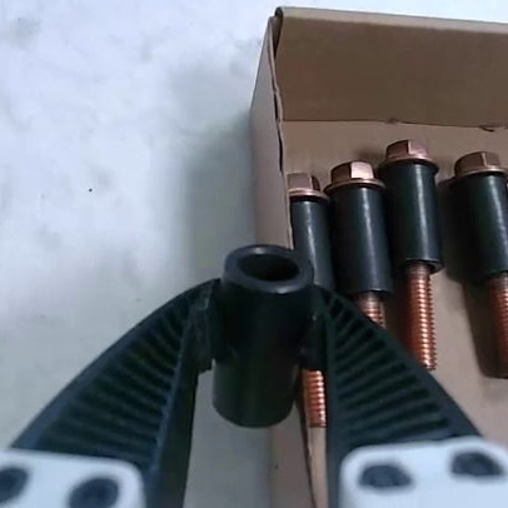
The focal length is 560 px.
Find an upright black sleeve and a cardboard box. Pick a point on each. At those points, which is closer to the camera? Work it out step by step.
Upright black sleeve: pixel (258, 325), depth ≈ 11.8 cm
Cardboard box: pixel (438, 63), depth ≈ 19.0 cm
Comparison: 11.8 < 19.0
Closer to the camera: upright black sleeve
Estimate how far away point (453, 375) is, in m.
0.18
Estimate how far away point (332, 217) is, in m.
0.19
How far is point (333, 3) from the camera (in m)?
0.24
